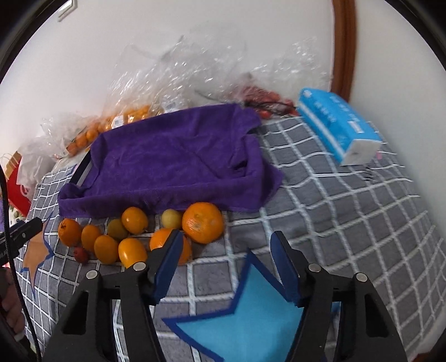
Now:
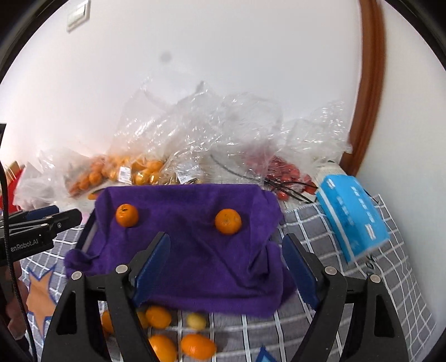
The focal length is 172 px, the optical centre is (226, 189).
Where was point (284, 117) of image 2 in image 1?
[262, 57]
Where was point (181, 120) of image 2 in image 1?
[165, 65]
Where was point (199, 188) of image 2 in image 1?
[183, 113]
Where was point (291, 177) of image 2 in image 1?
[271, 99]
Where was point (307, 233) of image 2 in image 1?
[291, 138]
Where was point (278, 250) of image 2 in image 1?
[256, 141]
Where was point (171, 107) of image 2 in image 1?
[156, 58]
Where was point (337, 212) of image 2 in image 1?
[317, 115]
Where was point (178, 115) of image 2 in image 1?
[163, 63]
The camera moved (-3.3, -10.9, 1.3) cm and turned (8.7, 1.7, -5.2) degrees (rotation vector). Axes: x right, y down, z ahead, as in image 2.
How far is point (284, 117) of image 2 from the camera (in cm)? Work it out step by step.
In image 1: (262, 57)
Lens distortion: too large to triangulate
Depth by eye ≈ 39.7 cm
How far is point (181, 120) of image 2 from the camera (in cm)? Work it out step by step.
In image 1: (165, 65)
Lens distortion: too large to triangulate
Depth by eye ≈ 33.1 cm
